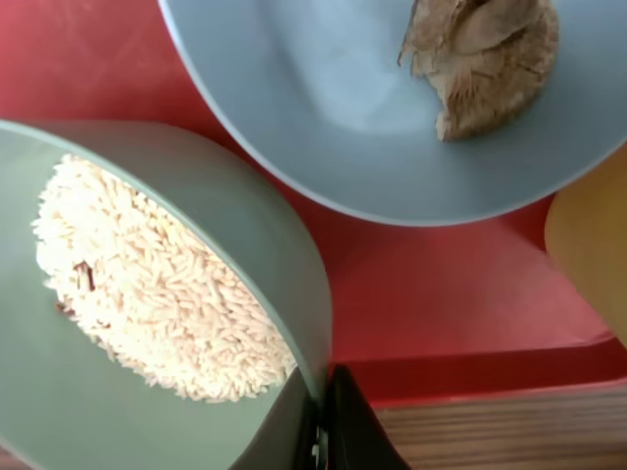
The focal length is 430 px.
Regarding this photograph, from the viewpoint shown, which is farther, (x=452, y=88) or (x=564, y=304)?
(x=564, y=304)

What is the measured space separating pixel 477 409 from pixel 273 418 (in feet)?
0.614

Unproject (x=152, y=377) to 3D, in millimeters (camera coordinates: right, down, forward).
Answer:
(-58, 51, 153)

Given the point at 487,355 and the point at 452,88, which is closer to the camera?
the point at 452,88

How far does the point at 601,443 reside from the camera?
0.249m

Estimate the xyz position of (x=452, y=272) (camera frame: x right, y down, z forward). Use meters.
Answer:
(0.057, 0.015, 0.171)

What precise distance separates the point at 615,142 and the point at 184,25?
0.335 ft

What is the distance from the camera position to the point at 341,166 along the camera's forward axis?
0.115 metres

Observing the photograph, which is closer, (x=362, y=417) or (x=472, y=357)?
(x=362, y=417)

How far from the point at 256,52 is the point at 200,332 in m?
0.092

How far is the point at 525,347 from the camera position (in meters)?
0.196

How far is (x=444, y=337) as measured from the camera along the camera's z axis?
187mm

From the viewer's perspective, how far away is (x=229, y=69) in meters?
0.099

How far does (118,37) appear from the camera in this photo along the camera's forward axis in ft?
0.396

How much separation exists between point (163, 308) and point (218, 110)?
82 mm

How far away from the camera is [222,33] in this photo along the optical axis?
99 mm

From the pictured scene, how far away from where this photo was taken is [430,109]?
128 mm
